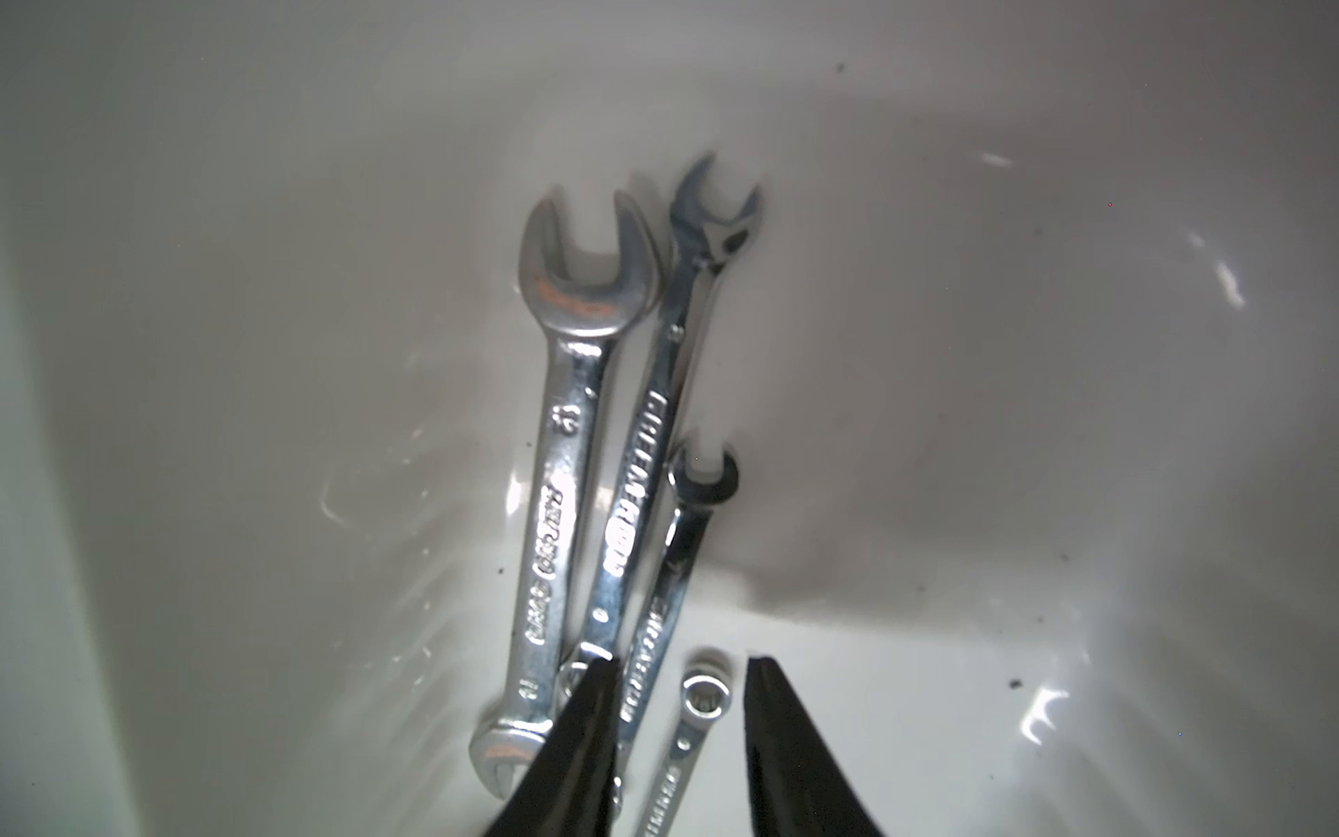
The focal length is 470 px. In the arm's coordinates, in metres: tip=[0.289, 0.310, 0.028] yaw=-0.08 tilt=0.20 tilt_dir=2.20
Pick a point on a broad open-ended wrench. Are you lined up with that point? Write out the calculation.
Broad open-ended wrench: pixel (560, 464)
Going straight down, the gripper lands at: (683, 618)
Gap right in the image ≈ -0.027 m
Gap up in the image ≈ 0.036 m
Image right, in the arm's axes = (cos(yaw), sin(yaw)) = (cos(-0.08), sin(-0.08)) = (0.997, -0.080)
Image up, in the arm's axes = (-sin(yaw), cos(yaw)) = (0.080, 0.997)
Move = gap right × image right + gap up × image up = -0.027 × (0.997, -0.080) + 0.036 × (0.080, 0.997) = (-0.024, 0.038) m
New position = tip + move = (0.289, 0.310) + (-0.024, 0.038) = (0.265, 0.348) m
Distance to move = √((-0.024)² + 0.038²) = 0.045 m
Lined up (within 0.02 m)? 0.045 ≥ 0.02, so no
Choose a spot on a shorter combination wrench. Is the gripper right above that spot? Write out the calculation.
Shorter combination wrench: pixel (684, 559)
Going straight down, the gripper lands at: (683, 618)
Gap right in the image ≈ 0.000 m
Gap up in the image ≈ 0.015 m
Image right, in the arm's axes = (cos(yaw), sin(yaw)) = (cos(-0.08), sin(-0.08)) = (0.997, -0.080)
Image up, in the arm's axes = (-sin(yaw), cos(yaw)) = (0.080, 0.997)
Move = gap right × image right + gap up × image up = 0.000 × (0.997, -0.080) + 0.015 × (0.080, 0.997) = (0.001, 0.015) m
New position = tip + move = (0.289, 0.310) + (0.001, 0.015) = (0.290, 0.325) m
Distance to move = √(0.001² + 0.015²) = 0.015 m
Lined up (within 0.02 m)? 0.015 < 0.02, so yes
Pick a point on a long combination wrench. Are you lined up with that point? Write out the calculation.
Long combination wrench: pixel (656, 405)
Going straight down, the gripper lands at: (683, 618)
Gap right in the image ≈ -0.006 m
Gap up in the image ≈ 0.050 m
Image right, in the arm's axes = (cos(yaw), sin(yaw)) = (cos(-0.08), sin(-0.08)) = (0.997, -0.080)
Image up, in the arm's axes = (-sin(yaw), cos(yaw)) = (0.080, 0.997)
Move = gap right × image right + gap up × image up = -0.006 × (0.997, -0.080) + 0.050 × (0.080, 0.997) = (-0.002, 0.050) m
New position = tip + move = (0.289, 0.310) + (-0.002, 0.050) = (0.287, 0.360) m
Distance to move = √((-0.002)² + 0.050²) = 0.050 m
Lined up (within 0.02 m)? 0.050 ≥ 0.02, so no
